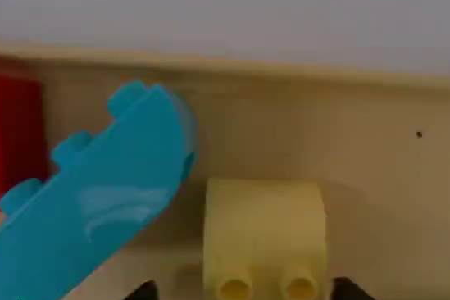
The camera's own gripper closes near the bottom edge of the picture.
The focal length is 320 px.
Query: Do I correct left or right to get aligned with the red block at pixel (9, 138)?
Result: left
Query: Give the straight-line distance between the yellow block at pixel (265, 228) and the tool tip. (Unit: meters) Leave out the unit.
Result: 0.027
